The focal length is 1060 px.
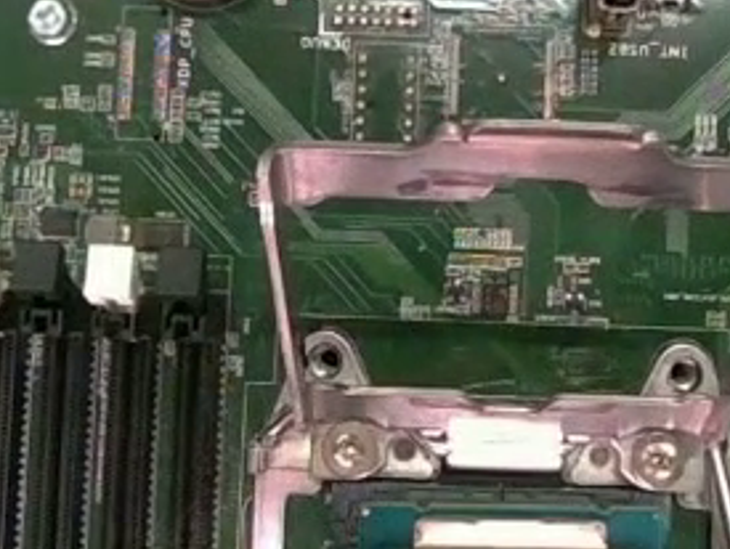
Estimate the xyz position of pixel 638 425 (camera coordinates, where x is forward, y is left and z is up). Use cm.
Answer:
(16.0, -4.2, -2.3)

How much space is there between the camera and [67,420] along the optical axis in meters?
0.167

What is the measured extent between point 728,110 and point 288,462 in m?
0.089

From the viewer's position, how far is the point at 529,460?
0.160 meters

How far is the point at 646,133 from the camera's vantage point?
16.5 cm

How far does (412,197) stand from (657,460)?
0.055 m

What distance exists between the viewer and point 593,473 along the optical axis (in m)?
0.159

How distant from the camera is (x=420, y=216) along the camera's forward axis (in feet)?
0.547

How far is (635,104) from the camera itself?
165mm

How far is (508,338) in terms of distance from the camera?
0.166 metres

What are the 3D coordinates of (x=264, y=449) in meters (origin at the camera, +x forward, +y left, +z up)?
(0.165, 0.015, -0.027)

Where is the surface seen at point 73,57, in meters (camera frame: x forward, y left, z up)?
(0.171, 0.047, 0.035)

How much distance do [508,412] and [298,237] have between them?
0.140 feet

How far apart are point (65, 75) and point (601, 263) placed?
0.091 m

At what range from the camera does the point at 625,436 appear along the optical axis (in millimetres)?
159

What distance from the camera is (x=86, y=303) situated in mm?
163

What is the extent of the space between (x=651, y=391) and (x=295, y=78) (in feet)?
0.246

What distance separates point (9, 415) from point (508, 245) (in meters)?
0.081
